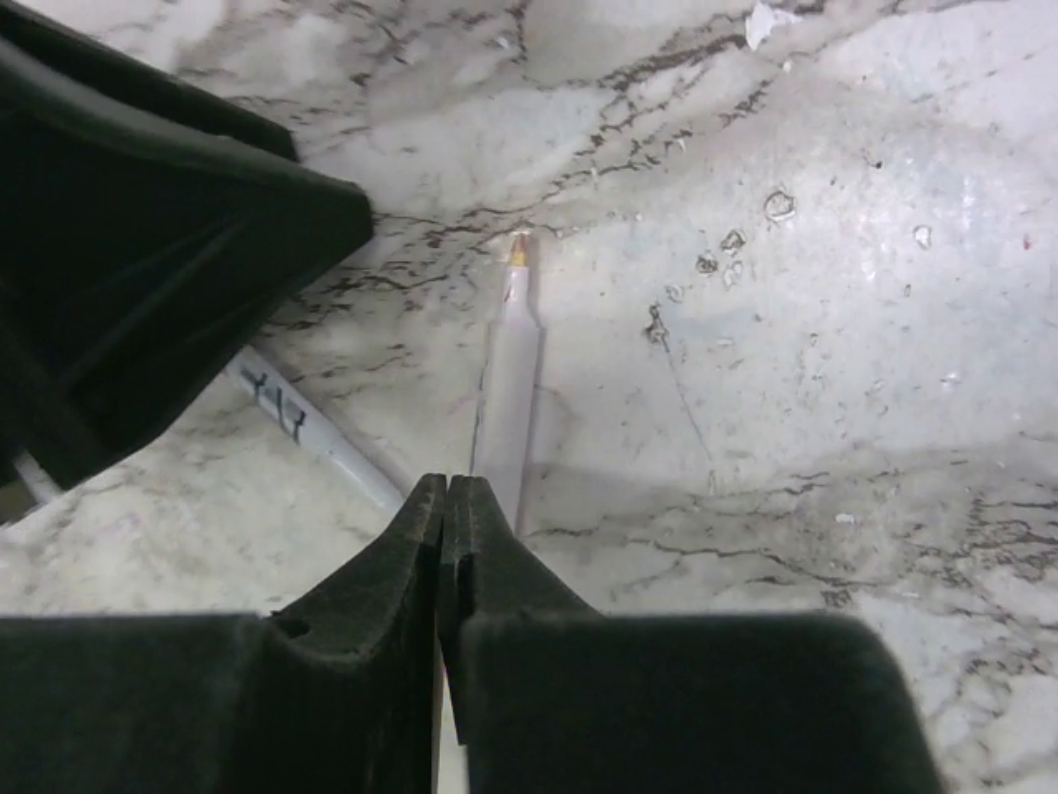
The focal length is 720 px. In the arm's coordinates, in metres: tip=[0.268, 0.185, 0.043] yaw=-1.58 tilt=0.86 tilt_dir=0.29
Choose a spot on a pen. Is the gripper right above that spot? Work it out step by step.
Pen: at (508, 373)
Spot straight below the gripper: (496, 468)
Gap right in the image ≈ 0.004 m
Gap up in the image ≈ 0.024 m
Image right, in the arm's axes = (cos(yaw), sin(yaw)) = (cos(-1.58), sin(-1.58)) = (-0.009, -1.000)
Image up, in the arm's axes = (-sin(yaw), cos(yaw)) = (1.000, -0.009)
Move = gap right × image right + gap up × image up = 0.004 × (-0.009, -1.000) + 0.024 × (1.000, -0.009) = (0.024, -0.004) m
Goal = tip + move = (0.268, 0.185) + (0.024, -0.004) = (0.292, 0.181) m
Length of the move = √(0.024² + (-0.004)²) = 0.024 m
Lined up (within 0.02 m)? 0.024 ≥ 0.02, so no
